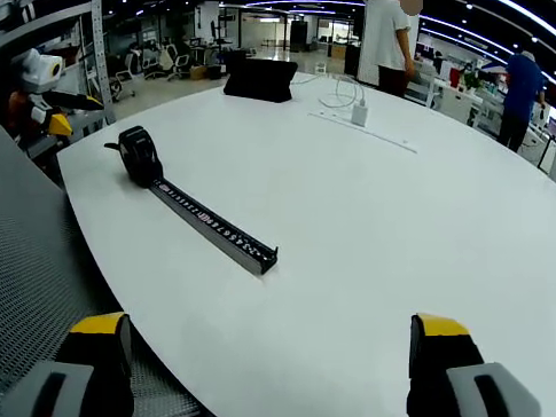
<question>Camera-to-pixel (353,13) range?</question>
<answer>4.24 meters</answer>
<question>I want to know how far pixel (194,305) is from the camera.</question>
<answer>0.21 meters</answer>
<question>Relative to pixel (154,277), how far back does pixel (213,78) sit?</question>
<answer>3.77 meters</answer>
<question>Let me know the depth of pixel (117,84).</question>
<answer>2.98 meters</answer>
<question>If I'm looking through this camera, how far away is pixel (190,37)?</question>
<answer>4.31 meters</answer>
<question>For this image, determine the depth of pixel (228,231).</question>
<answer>0.27 meters</answer>
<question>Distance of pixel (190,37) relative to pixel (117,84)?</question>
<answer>2.41 meters</answer>
